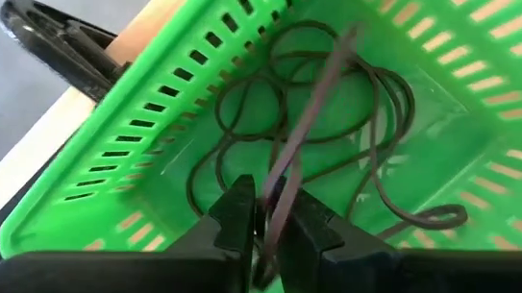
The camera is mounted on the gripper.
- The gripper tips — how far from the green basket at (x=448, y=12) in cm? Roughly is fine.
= 8
